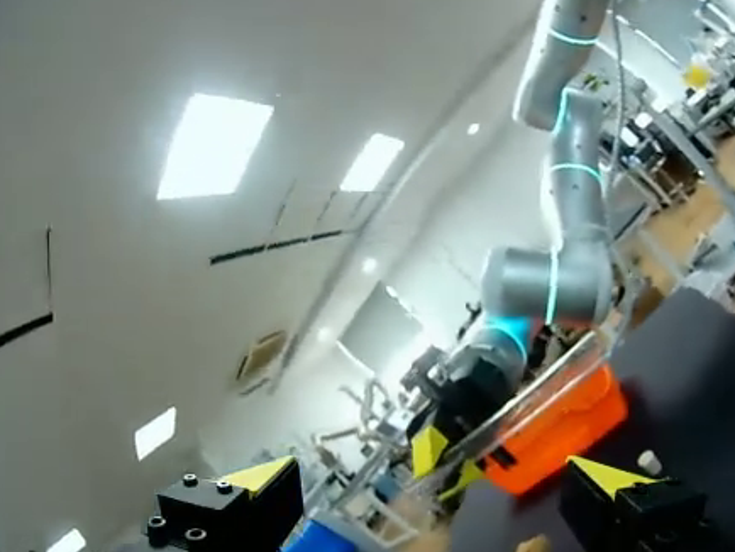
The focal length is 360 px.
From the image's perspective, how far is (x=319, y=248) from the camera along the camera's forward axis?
3.81 m

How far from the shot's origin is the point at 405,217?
16.167 ft

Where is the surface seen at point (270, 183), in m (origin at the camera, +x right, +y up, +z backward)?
(-0.709, 0.671, -2.474)

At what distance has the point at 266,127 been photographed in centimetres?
204.8

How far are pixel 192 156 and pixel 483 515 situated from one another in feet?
6.47

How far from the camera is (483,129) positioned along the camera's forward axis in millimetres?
4473

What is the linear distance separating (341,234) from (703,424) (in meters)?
3.88

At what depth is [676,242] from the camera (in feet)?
8.02

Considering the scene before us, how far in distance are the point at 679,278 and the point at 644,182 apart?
3352mm

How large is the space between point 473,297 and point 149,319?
4469 mm

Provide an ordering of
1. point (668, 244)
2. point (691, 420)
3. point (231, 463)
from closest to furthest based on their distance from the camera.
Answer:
point (691, 420) < point (668, 244) < point (231, 463)

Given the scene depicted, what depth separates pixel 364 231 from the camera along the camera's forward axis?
4.31 m

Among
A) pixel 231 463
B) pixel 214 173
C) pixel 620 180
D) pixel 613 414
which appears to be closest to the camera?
pixel 613 414

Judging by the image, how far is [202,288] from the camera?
8.624 feet

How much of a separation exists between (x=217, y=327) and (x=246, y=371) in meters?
1.37

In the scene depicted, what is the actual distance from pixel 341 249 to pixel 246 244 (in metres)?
1.69

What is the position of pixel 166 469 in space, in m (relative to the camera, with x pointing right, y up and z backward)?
(-2.931, -2.475, -3.906)

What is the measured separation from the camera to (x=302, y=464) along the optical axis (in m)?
4.58

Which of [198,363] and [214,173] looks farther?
[198,363]

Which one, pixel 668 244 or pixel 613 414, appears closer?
pixel 613 414

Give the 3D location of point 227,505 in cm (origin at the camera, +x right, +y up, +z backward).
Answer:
(-3.5, -5.0, -6.7)

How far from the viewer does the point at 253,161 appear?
85.71 inches
